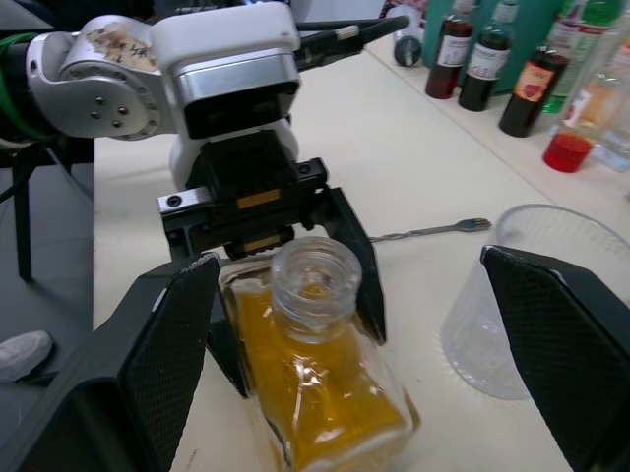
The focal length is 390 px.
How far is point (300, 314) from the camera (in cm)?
12.3
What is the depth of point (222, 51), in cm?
11.7
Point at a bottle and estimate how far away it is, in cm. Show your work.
Pixel: (338, 413)
Endpoints: (253, 387), (372, 341)
Size in the image = √((372 − 253)² + (387 − 341)²) = 128 px
Real size ≈ 4.4 cm
Depth = focal length × real size ÷ size in the image = 390 × 4.4 ÷ 128 = 13.4 cm
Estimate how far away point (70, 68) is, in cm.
20.0
